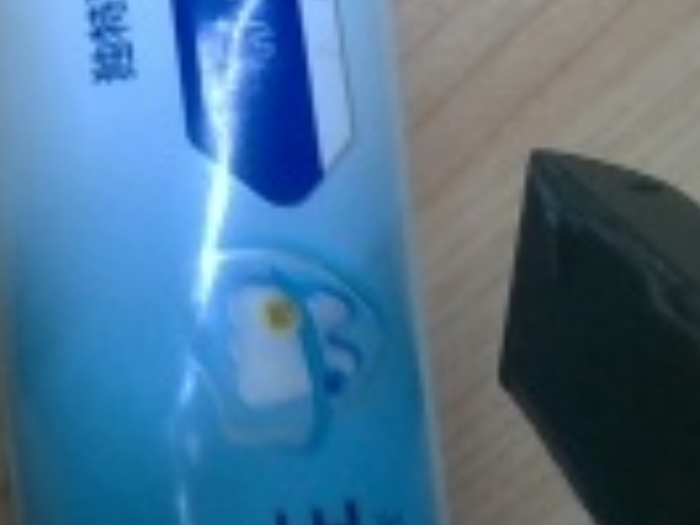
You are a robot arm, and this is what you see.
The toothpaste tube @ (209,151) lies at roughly 93 mm from the camera.
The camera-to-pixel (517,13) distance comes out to 135 mm.
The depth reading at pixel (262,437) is 90 mm.
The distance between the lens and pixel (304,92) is 95 mm.
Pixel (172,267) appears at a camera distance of 91 mm.
